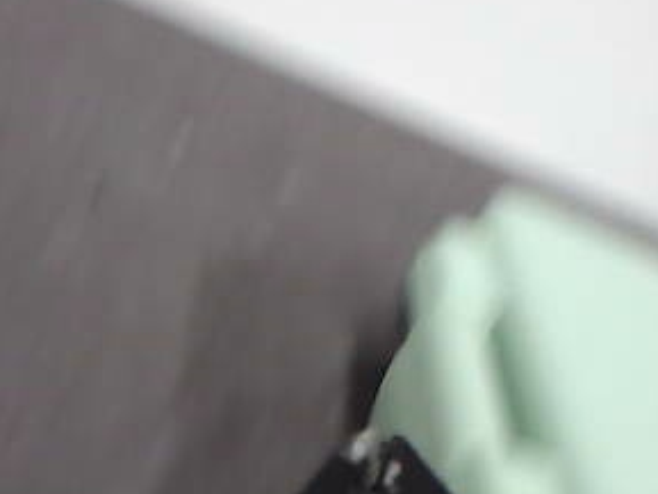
**Question:** what's the real distance the surface at (586, 328) to the surface at (618, 249)
Measure in cm.
**Answer:** 9.1

**Question:** From the viewpoint of this shot, is the surface at (529, 424) under 44 cm away? (Y/N)
**Answer:** Y

**Question:** Less than 22 cm from the camera: is that where the surface at (290, 294) is? (Y/N)
**Answer:** N

**Question:** Please report the distance between the lens and the surface at (618, 249). Measure in cm.
**Answer:** 42.5

**Question:** Compute the norm of the vector from the surface at (385, 324) to the surface at (290, 294). Measure in cm.
**Answer:** 4.8

**Question:** what depth is the surface at (586, 328) at
Measure in cm.
**Answer:** 34.4

**Question:** How far does the camera sit from the surface at (112, 196), in cm?
**Answer:** 46.5

